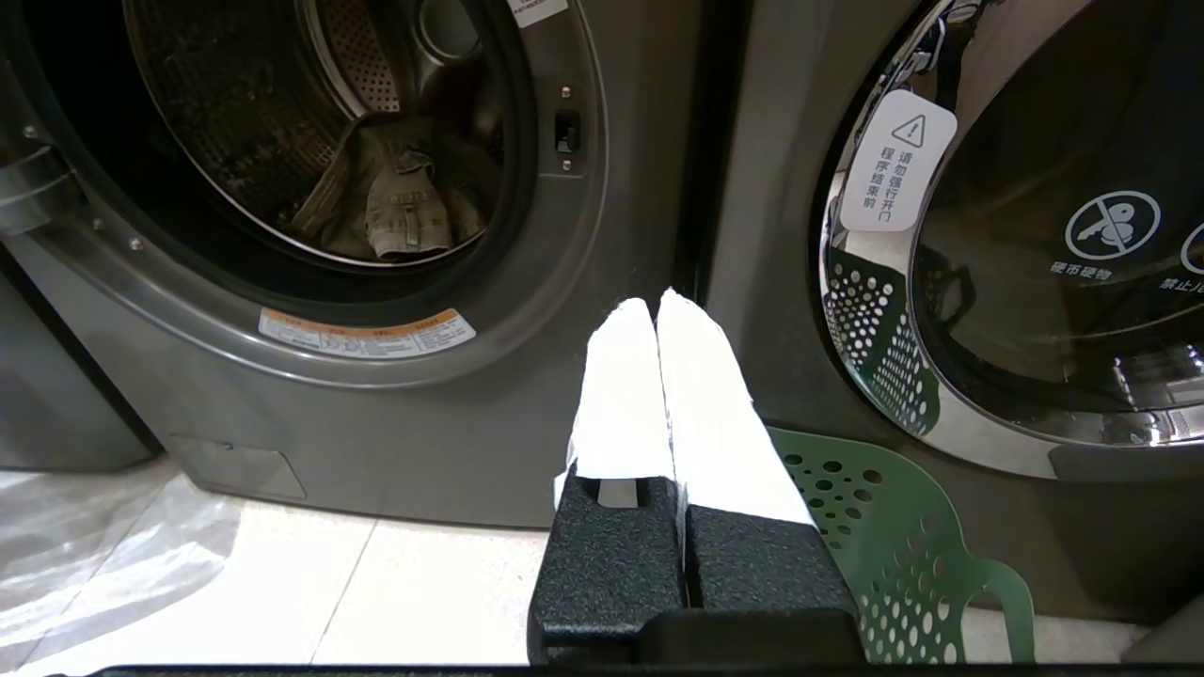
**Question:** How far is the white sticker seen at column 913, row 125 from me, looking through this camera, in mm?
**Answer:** Approximately 388 millimeters.

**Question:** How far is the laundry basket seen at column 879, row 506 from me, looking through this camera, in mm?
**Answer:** Approximately 618 millimeters.

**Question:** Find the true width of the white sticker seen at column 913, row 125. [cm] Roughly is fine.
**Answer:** Approximately 5 centimeters.

